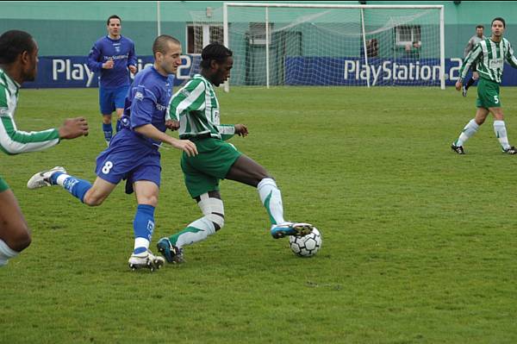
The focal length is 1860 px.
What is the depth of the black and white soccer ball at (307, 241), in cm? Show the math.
Opposite edges: (290, 249), (321, 237)
Real size ≈ 25.2 cm
Size in the image = √((321 − 290)² + (249 − 237)²) = 33 px
Distance from the camera = focal length × real size / size in the image = 1860 × 25.2 / 33 = 1420.4 cm
